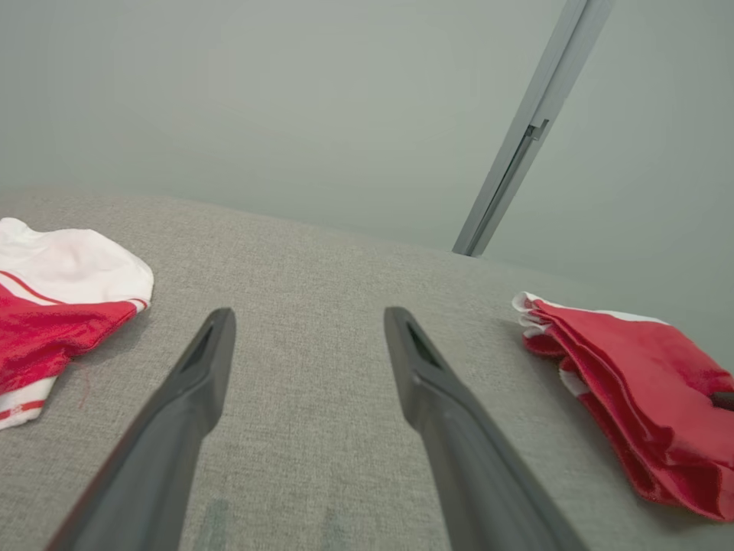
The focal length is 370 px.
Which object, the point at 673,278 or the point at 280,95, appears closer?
the point at 280,95

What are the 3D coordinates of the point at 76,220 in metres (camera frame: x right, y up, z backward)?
(-0.249, 0.049, -0.293)

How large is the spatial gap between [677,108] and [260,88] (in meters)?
0.673

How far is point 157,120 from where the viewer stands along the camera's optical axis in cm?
57.4

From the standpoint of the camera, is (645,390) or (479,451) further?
(645,390)

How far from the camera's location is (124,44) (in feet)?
1.691

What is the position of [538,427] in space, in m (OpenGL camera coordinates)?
(0.099, -0.089, -0.228)

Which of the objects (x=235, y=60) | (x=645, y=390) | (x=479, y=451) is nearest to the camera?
(x=479, y=451)

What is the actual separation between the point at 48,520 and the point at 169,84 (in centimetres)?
60.7

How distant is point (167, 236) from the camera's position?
1.001 ft

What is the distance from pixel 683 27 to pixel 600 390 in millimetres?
672

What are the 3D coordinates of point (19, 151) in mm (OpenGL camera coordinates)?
(-589, 214, -566)

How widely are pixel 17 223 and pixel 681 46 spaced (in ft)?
2.890

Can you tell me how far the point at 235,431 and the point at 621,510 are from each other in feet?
0.655

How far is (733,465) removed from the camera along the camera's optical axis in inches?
7.50

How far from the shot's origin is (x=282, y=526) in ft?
0.474

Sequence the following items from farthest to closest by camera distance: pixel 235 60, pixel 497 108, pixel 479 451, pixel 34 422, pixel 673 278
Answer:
pixel 673 278 > pixel 497 108 > pixel 235 60 > pixel 34 422 > pixel 479 451

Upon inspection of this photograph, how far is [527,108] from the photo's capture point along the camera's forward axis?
643 millimetres

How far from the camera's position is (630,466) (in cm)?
21.6

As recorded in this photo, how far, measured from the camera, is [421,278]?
35.5 centimetres

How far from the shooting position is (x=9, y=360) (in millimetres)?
141

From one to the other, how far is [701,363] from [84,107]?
2.640 feet
